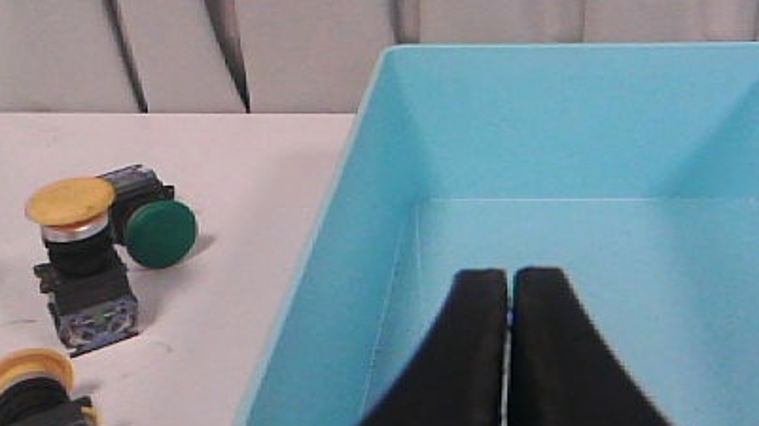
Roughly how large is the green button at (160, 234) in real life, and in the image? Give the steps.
True span ≈ 3.6 cm
Endpoints: (160, 201), (160, 266)
Span in pixels = 266 - 201 = 65 px
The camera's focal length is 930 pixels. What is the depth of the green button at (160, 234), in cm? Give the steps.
Distance = focal length * true span / span in pixels = 930 * 3.6 / 65 = 51.5 cm
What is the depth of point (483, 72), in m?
0.535
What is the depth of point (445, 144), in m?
0.555
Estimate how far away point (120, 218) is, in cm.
52.2
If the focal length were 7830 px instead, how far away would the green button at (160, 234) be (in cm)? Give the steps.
Distance = focal length * true span / span in pixels = 7830 * 3.6 / 65 = 433.7 cm
